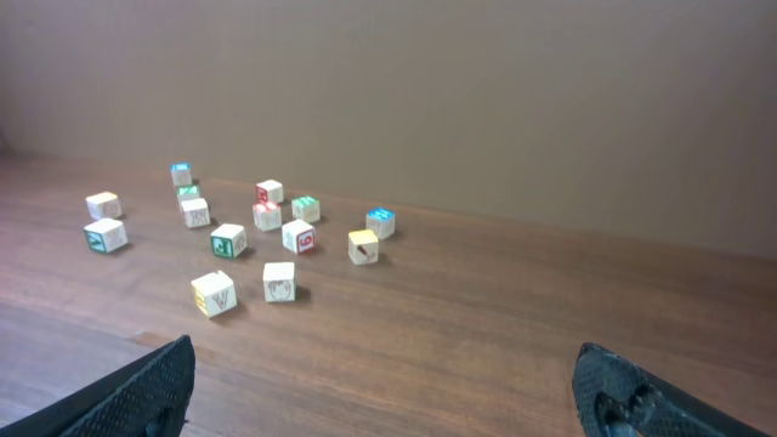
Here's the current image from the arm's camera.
In the robot's view, is the cream cube at (214, 285) wider than 7 cm?
no
What should the robot do to move the cream cube at (214, 285) to where the green-and-white cube at (106, 232) is? Give the distances along the camera's left/right, up/down and forward/back.
left by 17.3 cm, up by 4.8 cm, forward by 9.4 cm
